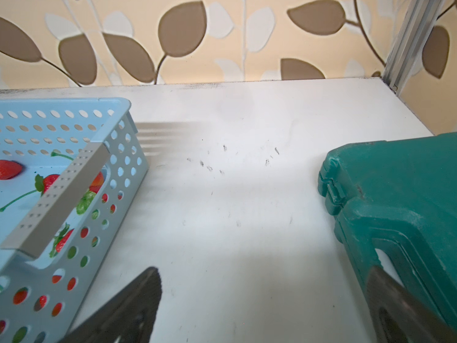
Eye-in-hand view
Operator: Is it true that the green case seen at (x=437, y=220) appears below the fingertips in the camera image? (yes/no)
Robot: No
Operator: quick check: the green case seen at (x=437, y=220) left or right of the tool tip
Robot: right
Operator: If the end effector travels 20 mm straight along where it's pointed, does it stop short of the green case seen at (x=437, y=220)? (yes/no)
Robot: Yes
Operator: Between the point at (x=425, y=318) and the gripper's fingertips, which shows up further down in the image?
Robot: The point at (x=425, y=318)
